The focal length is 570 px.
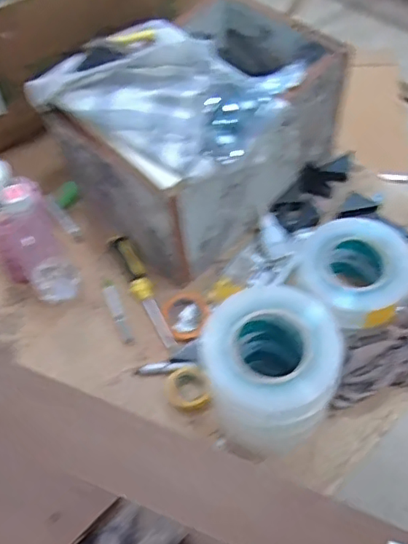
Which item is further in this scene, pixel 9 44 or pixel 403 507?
pixel 403 507

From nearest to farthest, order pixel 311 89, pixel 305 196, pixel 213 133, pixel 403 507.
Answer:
pixel 213 133, pixel 311 89, pixel 305 196, pixel 403 507

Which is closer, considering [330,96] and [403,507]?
[330,96]

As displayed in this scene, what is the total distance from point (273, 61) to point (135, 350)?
475 mm

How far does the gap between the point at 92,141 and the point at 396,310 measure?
0.438 metres

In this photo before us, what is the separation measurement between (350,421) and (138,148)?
0.419m

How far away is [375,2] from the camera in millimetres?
1975

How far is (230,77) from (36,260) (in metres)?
0.365

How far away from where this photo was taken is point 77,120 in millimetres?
705

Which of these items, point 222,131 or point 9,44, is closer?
point 222,131

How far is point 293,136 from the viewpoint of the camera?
31.86 inches

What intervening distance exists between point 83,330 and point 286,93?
417 mm

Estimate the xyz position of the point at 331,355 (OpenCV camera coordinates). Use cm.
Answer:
(13.4, 8.9, 60.4)

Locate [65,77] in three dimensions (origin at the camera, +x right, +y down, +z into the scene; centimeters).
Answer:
(-17.4, -24.2, 71.9)

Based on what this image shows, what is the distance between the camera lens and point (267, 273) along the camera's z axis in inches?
32.31

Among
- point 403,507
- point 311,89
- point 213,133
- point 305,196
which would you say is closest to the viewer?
point 213,133

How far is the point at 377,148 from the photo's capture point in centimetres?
169.8

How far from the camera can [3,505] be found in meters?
0.582

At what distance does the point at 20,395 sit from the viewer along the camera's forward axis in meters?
0.424

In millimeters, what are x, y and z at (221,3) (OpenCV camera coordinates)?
(23, -386, 850)

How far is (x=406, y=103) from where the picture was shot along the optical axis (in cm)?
174.0

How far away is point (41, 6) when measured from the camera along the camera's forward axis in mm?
758

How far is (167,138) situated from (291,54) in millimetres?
293
